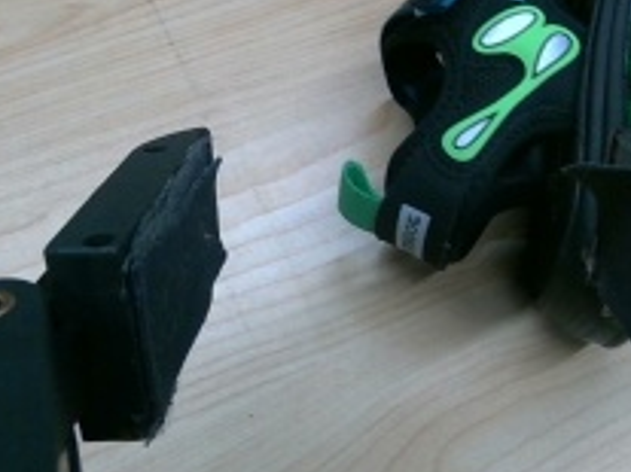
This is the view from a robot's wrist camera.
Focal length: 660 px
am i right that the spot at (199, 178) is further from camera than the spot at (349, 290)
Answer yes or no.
no
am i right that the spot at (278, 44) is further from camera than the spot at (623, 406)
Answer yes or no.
yes
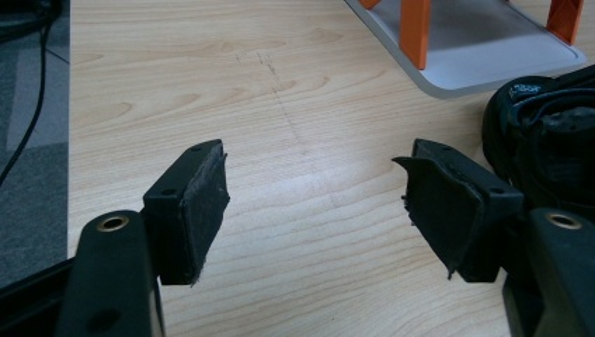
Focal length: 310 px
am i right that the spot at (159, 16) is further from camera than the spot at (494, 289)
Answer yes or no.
yes
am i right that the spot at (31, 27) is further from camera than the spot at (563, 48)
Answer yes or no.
yes
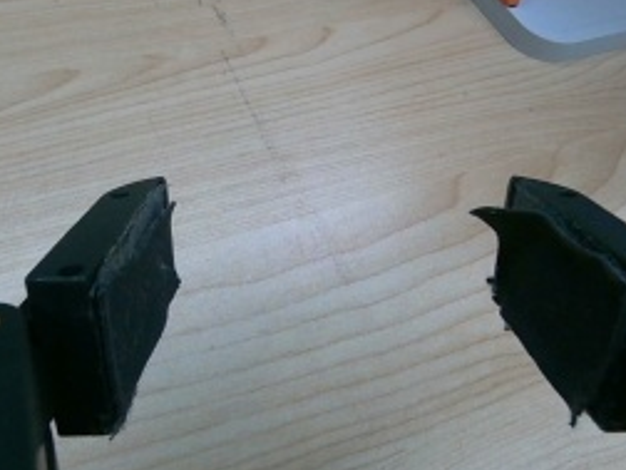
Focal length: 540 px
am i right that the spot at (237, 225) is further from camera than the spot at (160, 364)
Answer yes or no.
yes
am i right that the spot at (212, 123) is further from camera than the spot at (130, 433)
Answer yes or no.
yes
